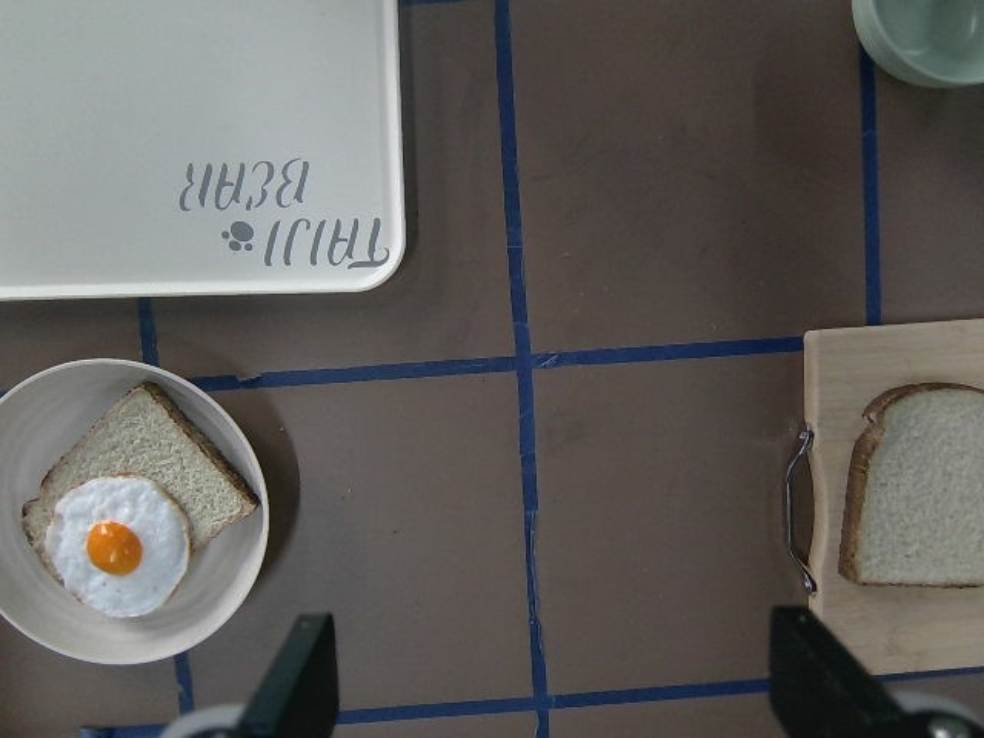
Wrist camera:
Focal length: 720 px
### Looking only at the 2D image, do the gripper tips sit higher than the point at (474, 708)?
Yes.

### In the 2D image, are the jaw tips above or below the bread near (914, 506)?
The jaw tips appear below the bread near (914, 506) in the 2D image.

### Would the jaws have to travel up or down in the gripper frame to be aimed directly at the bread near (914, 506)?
It's down in the gripper's frame.

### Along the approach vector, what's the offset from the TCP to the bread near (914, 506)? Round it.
The bread near (914, 506) is 0.30 m ahead.

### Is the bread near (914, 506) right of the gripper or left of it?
Confirmed: right.

